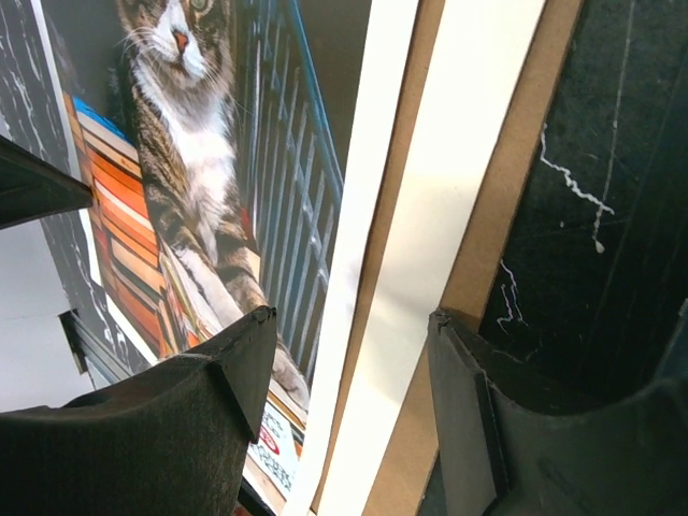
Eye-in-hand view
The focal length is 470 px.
quick check: the spot at [32, 157] or the spot at [89, 349] closer to cam? spot at [32, 157]
For the spot at [47, 223] and the spot at [482, 165], whose distance to the camera is larger? spot at [47, 223]
camera to the spot at [84, 263] distance pls
Use cm. Leave out the unit. 45.0
Kindly provide the distance between the spot at [32, 157] and the spot at [382, 301]. Use cm. Leave out the unit. 28.7
So how far away from us is the spot at [401, 428] in this picture in cm? Leave out the unit. 18.6
Can you tell how far the spot at [382, 301] is from the camera in cm? Leave out the unit. 16.8
Next, the distance between the spot at [47, 223] and the spot at [482, 165]. Use cm. Leave out the unit. 51.4
Let me check the distance from the spot at [89, 349] to the spot at [401, 428]. Use cm. Leave out the unit. 52.2
